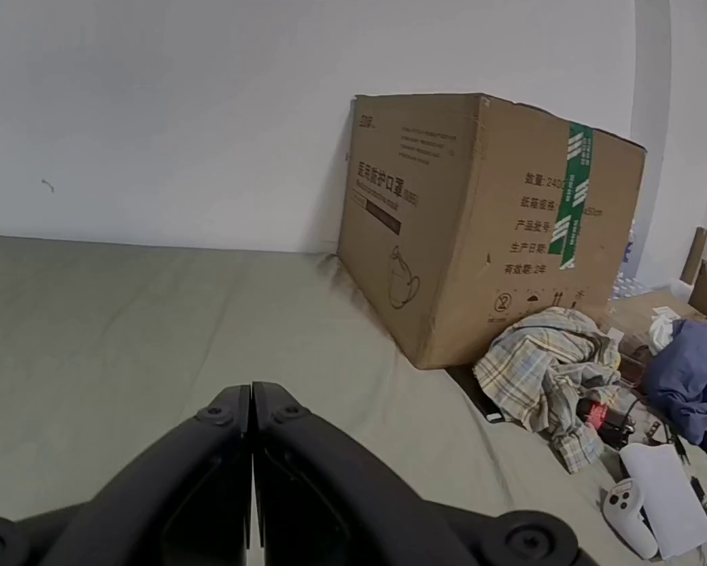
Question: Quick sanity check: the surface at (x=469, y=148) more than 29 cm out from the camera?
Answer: Yes

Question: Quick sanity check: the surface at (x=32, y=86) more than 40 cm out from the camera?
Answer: Yes

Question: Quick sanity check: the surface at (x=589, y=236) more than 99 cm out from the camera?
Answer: No

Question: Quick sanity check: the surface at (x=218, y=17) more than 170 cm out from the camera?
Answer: No

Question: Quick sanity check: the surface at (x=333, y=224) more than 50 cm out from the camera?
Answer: Yes

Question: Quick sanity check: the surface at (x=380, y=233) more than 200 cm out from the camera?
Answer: No

